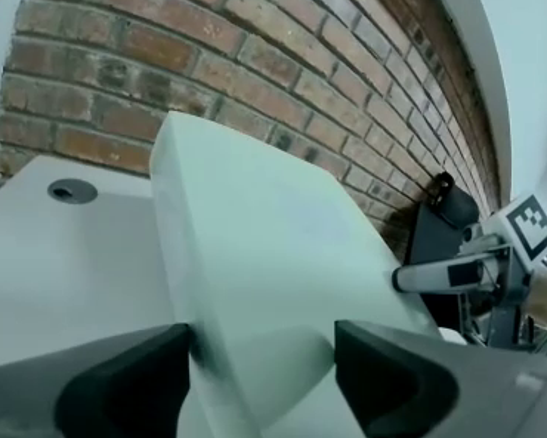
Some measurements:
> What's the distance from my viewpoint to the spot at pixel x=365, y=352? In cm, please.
About 6.7 cm from the camera.
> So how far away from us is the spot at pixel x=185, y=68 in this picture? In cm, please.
I'd say 28.5 cm.
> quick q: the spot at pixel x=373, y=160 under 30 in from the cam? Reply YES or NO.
YES
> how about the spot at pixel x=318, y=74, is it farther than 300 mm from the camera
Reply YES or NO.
YES
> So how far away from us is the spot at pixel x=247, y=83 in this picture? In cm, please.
It's 33.9 cm away.
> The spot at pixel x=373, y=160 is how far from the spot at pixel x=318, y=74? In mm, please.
It comes to 289 mm.
